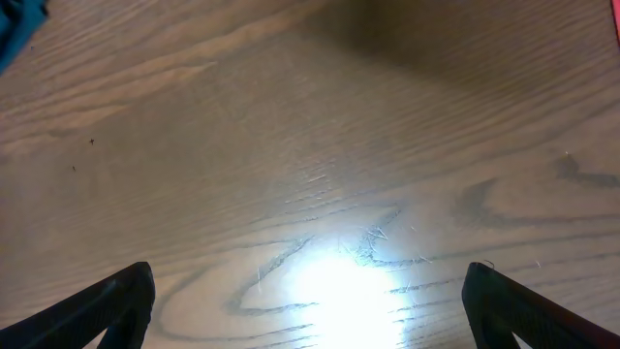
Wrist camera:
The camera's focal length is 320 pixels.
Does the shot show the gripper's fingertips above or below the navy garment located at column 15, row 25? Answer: Below.
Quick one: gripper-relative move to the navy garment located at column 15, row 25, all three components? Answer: 0.32 m to the left; 0.08 m up; 0.30 m forward.
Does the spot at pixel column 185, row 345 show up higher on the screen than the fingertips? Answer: No.
